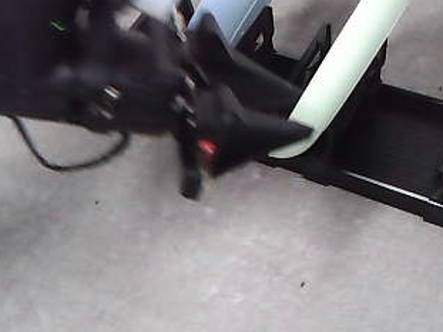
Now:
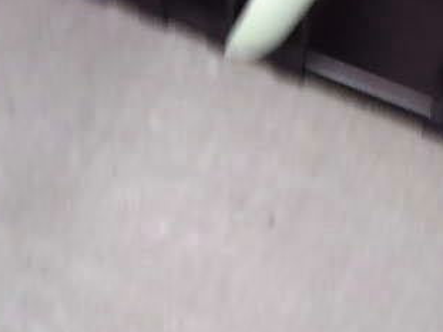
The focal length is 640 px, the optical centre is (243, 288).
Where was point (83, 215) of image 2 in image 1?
[148, 279]
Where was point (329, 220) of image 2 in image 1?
[350, 282]
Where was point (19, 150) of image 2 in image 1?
[100, 231]
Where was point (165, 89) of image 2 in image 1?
[219, 187]
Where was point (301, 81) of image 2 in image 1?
[326, 180]
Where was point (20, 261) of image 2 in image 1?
[95, 314]
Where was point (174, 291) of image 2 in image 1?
out of view
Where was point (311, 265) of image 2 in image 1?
[335, 317]
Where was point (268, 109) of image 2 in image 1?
[300, 201]
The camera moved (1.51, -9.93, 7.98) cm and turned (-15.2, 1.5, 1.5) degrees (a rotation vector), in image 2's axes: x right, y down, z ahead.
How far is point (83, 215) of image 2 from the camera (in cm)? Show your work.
In image 1: (148, 279)
Lens distortion: small
With the camera's turn undone = (148, 279) rotated by (15.2, -1.5, -1.5) degrees = (124, 107)
Shift in y = 107 − 215 = -108 px
Pixels from centre = 107 − 288 = -181 px
Depth = (focal length × move down − pixels from centre × move ahead) ÷ shift = (640 × (-9.93) − (-181) × 7.98) ÷ (-108) = (-6355.2 − (-1444.38)) ÷ (-108) = -4910.82 ÷ (-108) = 45.5 cm
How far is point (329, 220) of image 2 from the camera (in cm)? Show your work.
In image 1: (350, 282)
Lens distortion: small
With the camera's turn undone = (350, 282) rotated by (15.2, -1.5, -1.5) degrees = (334, 105)
Shift in y = 105 − 220 = -115 px
Pixels from centre = 105 − 288 = -183 px
Depth = (focal length × move down − pixels from centre × move ahead) ÷ shift = (640 × (-9.93) − (-183) × 7.98) ÷ (-115) = (-6355.2 − (-1460.34)) ÷ (-115) = -4894.86 ÷ (-115) = 42.6 cm
